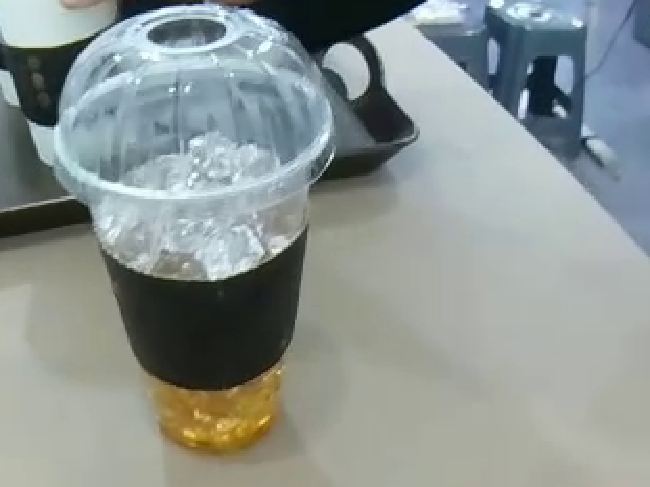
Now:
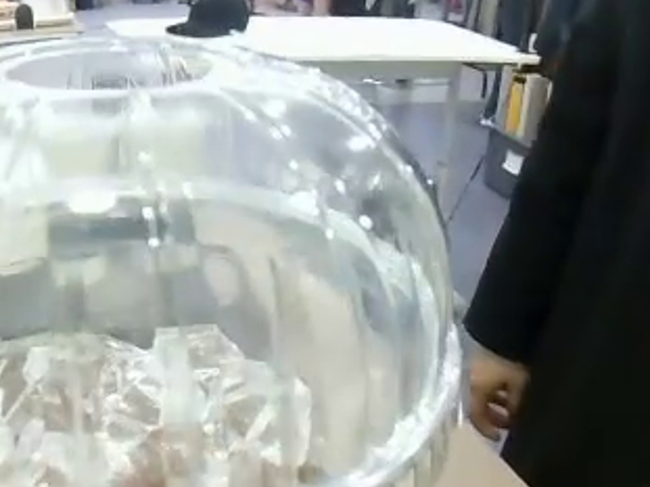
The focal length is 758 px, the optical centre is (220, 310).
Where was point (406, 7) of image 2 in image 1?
out of view
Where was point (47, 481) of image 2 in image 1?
moved
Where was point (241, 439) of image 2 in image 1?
moved
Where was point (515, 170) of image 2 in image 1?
out of view
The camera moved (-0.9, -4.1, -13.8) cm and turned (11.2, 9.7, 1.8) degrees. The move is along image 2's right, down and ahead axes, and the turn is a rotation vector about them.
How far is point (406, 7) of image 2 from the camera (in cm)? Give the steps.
In image 1: out of view, so can't triangulate
Depth by eye ≈ 476.5 cm
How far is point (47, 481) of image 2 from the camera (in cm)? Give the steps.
In image 1: it moved, so can't triangulate
Depth by eye ≈ 7.9 cm
